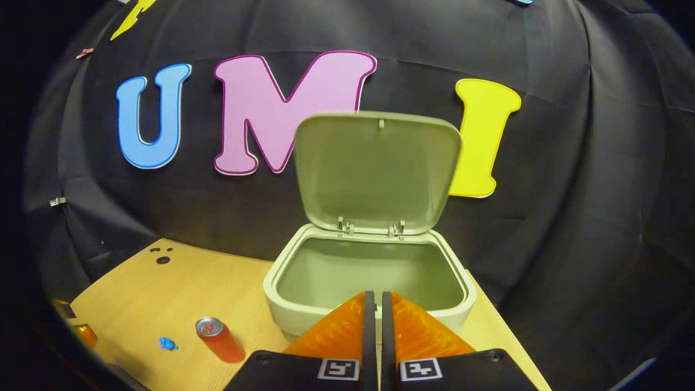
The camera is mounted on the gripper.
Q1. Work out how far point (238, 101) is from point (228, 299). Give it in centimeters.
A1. 53.0 cm

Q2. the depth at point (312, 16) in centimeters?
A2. 36.0 cm

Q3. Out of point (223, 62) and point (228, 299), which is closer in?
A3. point (223, 62)

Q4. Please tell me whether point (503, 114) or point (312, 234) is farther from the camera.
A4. point (503, 114)

